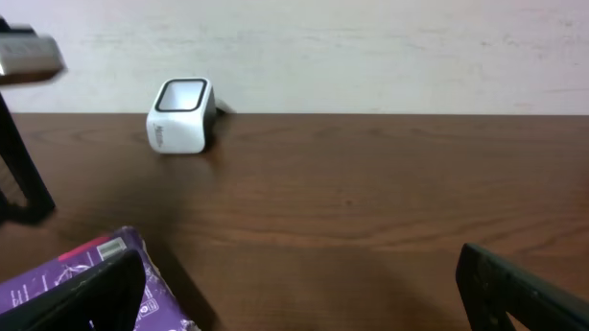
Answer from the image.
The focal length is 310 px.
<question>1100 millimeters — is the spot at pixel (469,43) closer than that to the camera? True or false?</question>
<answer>true</answer>
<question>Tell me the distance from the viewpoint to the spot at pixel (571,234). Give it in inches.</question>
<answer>12.3 inches</answer>
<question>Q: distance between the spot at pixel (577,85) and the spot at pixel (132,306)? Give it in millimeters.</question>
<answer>743 millimeters</answer>
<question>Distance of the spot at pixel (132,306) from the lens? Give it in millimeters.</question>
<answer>86 millimeters</answer>
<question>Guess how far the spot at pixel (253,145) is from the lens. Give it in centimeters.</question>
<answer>49.9 centimeters</answer>
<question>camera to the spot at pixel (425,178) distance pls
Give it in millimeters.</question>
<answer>404 millimeters</answer>
